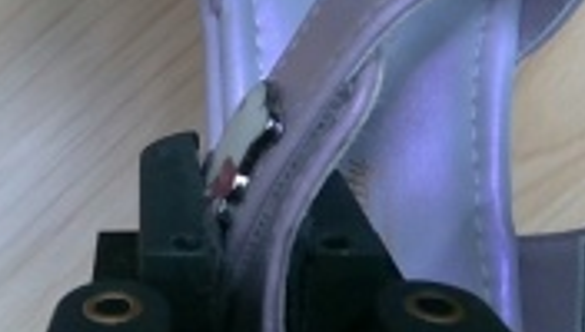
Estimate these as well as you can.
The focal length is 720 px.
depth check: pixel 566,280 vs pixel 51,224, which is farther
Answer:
pixel 51,224
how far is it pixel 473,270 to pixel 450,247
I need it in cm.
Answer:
around 0.5 cm
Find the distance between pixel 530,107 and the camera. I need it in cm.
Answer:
around 18.1 cm
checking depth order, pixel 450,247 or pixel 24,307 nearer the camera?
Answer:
pixel 450,247
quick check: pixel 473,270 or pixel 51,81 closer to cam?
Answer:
pixel 473,270
